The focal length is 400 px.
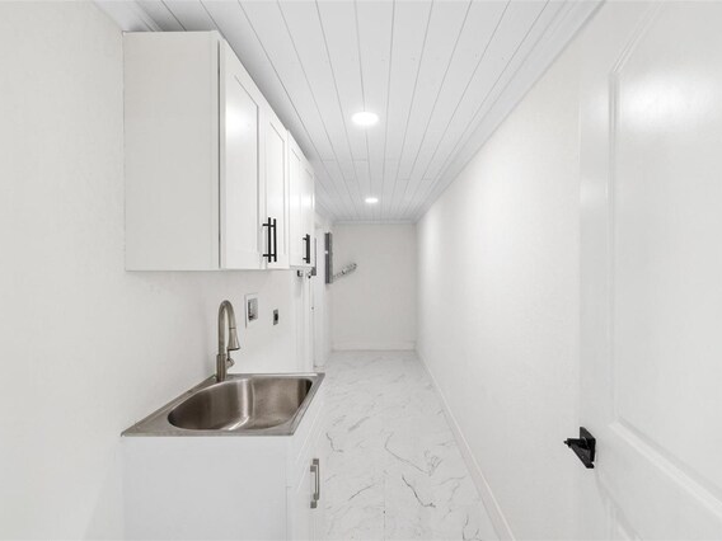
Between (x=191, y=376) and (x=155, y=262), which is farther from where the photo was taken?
(x=191, y=376)

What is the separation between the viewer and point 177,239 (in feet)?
4.12

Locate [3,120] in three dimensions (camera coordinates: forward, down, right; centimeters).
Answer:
(86, -32, -76)

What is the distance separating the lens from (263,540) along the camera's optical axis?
48.3 inches

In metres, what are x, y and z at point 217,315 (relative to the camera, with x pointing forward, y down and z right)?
(1.90, 0.21, -0.68)

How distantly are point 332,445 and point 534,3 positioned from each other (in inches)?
118

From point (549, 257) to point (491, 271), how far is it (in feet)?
2.72

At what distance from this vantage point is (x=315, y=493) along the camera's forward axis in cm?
156

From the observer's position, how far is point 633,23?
83cm

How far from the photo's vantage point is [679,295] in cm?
67

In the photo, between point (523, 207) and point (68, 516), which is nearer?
point (68, 516)

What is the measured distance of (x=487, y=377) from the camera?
2448 millimetres

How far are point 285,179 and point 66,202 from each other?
42.1 inches

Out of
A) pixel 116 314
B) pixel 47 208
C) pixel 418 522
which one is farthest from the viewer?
pixel 418 522

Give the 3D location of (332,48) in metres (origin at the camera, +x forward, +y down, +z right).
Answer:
(1.46, -0.81, -0.10)

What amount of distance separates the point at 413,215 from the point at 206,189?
15.6 feet

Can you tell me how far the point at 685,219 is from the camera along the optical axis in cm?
66

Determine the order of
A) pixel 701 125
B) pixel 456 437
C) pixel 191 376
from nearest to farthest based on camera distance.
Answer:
pixel 701 125, pixel 191 376, pixel 456 437

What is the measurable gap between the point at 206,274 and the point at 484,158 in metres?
1.77

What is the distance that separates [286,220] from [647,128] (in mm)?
1572

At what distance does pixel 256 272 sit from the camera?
2.60 m

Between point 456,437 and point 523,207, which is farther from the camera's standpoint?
point 456,437

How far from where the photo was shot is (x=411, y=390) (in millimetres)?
4531
